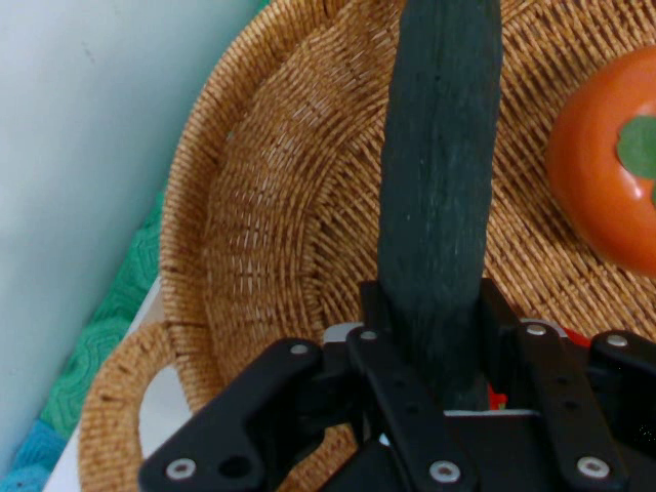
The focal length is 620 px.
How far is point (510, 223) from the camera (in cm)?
27.7
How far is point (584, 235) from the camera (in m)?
0.251
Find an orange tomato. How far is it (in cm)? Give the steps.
Location: (607, 204)
Endpoints: (601, 71), (601, 255)
Size in the image = 255 − 71 = 184 px
True size ≈ 7.1 cm
Distance from the camera = focal length × true size ÷ size in the image = 620 × 7.1 ÷ 184 = 23.9 cm
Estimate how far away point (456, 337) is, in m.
0.173
